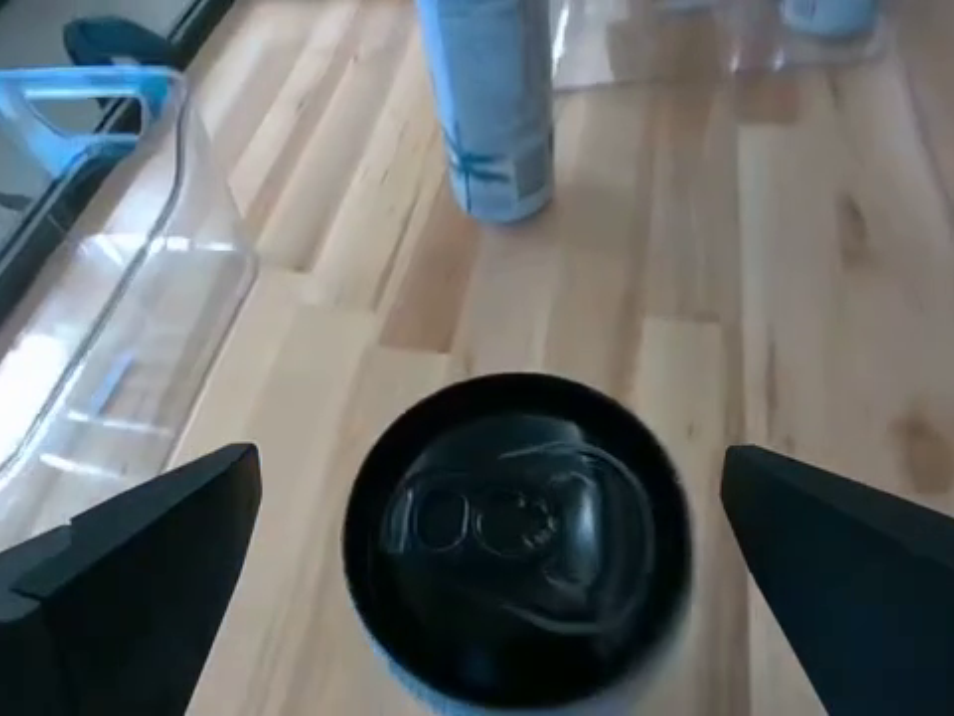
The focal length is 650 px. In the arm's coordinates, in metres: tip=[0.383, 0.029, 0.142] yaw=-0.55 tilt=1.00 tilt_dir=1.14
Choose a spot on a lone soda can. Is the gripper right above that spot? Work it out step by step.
Lone soda can: at (519, 522)
Where the gripper would land: (501, 475)
Error right in the image ~ 0.003 m
Error up in the image ~ -0.010 m
Image right, in the arm's axes = (cos(yaw), sin(yaw)) = (cos(-0.55), sin(-0.55)) = (0.853, -0.523)
Image up, in the arm's axes = (-sin(yaw), cos(yaw)) = (0.523, 0.853)
Move = error right * image right + error up * image up = 0.003 * (0.853, -0.523) + (-0.010) * (0.523, 0.853) = (-0.003, -0.010) m
New position = tip + move = (0.383, 0.029) + (-0.003, -0.010) = (0.380, 0.019) m
Length of the move = sqrt((-0.003)**2 + (-0.010)**2) = 0.010 m
Lined up (within 0.02 m)? 0.010 < 0.02, so yes
